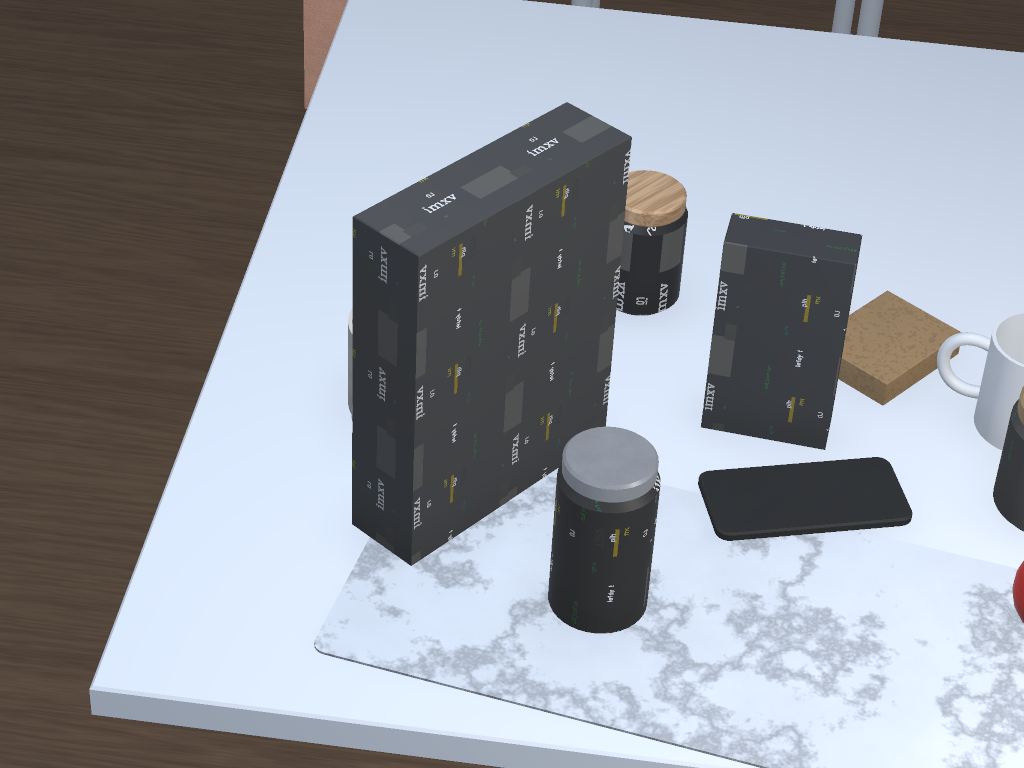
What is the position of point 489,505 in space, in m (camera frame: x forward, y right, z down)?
(1.692, -0.016, 0.088)

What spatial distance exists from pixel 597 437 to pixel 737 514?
0.606ft

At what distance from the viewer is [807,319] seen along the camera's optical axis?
5.589 feet

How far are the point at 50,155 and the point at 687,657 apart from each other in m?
1.936

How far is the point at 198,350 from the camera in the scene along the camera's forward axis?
2969 millimetres

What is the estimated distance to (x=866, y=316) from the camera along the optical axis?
187.0 centimetres

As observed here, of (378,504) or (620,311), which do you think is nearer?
(378,504)

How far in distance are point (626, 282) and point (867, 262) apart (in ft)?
0.752

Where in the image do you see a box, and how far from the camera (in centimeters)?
[483, 326], 157.6 centimeters

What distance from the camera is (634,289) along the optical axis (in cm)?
187.2

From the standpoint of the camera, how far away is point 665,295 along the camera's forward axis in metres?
1.883

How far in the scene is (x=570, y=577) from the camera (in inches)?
62.12

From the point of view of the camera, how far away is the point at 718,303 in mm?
1713

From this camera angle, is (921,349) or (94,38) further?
(94,38)

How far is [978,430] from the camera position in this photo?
179.9 cm

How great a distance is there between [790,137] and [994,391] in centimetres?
43.1

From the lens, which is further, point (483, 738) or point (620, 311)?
point (620, 311)

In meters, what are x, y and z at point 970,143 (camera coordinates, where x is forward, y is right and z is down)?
(2.118, 0.414, -0.217)
